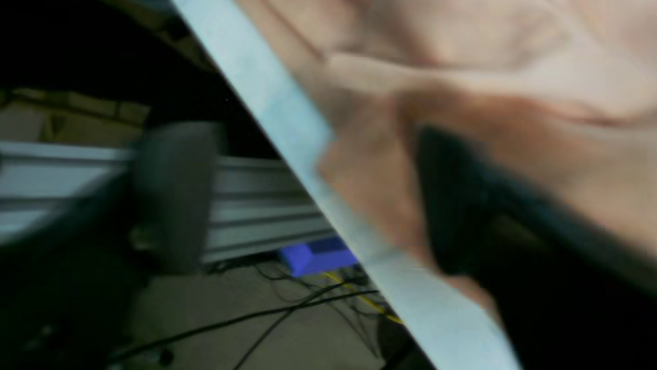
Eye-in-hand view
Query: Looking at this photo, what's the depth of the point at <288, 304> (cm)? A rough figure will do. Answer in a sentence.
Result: From the lens, the point at <288, 304> is about 119 centimetres away.
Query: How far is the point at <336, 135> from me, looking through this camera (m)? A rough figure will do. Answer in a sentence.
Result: The point at <336, 135> appears at a camera distance of 0.21 metres.
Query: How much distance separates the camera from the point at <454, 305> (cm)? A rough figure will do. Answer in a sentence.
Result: The estimated depth of the point at <454, 305> from the camera is 19 centimetres.
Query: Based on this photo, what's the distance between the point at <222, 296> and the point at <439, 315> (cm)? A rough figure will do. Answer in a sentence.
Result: The straight-line distance between the point at <222, 296> and the point at <439, 315> is 131 centimetres.
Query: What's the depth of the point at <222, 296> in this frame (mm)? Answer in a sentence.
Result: The estimated depth of the point at <222, 296> from the camera is 1363 millimetres.
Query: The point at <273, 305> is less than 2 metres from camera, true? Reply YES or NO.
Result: YES.
